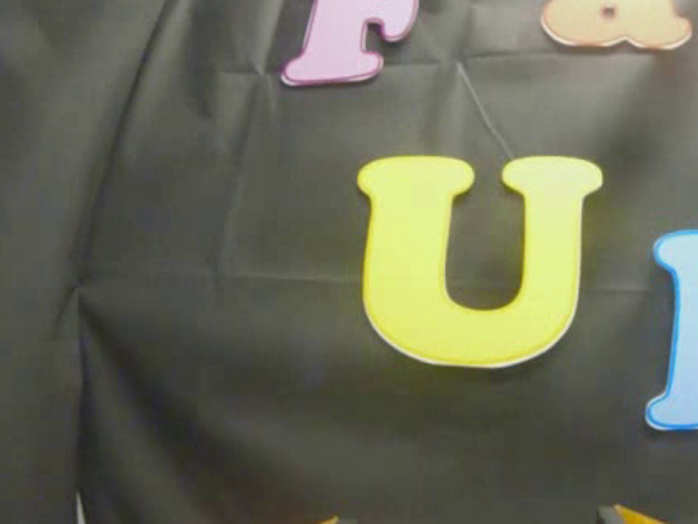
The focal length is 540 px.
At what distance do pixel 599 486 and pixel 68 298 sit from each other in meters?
0.572

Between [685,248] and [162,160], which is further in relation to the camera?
[162,160]

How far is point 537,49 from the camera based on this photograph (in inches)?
19.22

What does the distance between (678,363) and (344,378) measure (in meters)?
0.290

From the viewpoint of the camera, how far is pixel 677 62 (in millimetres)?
437

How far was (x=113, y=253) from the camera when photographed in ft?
1.803

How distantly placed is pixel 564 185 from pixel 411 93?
0.191 meters

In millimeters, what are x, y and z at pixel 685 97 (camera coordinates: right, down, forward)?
(323, -194, 428)

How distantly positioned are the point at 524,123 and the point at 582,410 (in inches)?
11.96

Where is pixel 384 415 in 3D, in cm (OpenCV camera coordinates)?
(2.8, 15.0, 44.3)

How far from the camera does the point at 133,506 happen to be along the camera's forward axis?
0.510 metres

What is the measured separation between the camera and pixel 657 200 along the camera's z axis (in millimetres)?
414

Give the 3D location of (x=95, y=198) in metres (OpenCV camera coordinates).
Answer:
(-0.297, -0.083, 0.565)

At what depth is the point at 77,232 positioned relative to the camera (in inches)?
21.34

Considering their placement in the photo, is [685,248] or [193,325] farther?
[193,325]

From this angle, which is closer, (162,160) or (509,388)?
(509,388)

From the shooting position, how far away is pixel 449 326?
1.407ft

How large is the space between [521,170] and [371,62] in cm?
21.9

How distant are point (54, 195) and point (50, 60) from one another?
169 mm

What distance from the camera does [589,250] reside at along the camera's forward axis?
421mm

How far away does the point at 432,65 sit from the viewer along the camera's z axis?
51.8 centimetres
